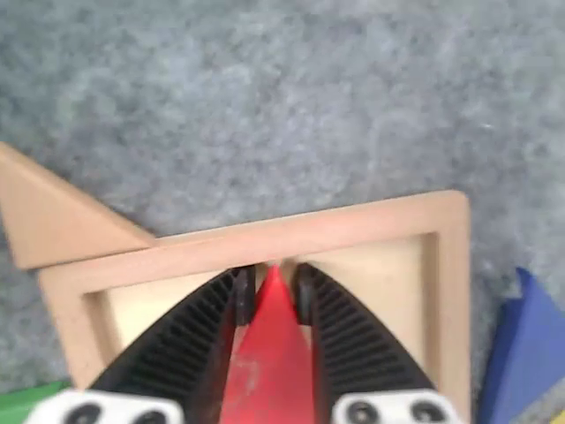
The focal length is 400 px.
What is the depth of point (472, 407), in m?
0.151
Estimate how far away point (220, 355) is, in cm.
9.4
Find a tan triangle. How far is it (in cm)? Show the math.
Pixel: (54, 221)
Edges: (30, 268), (79, 190)
Apparent size = √((79 - 30)² + (268 - 190)²) = 92 px
Physical size ≈ 2.5 cm
Distance = focal length × physical size / apparent size = 400 × 2.5 / 92 = 10.9 cm
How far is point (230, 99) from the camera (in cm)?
11.3
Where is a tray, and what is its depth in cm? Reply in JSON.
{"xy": [353, 221], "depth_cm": 11.7}
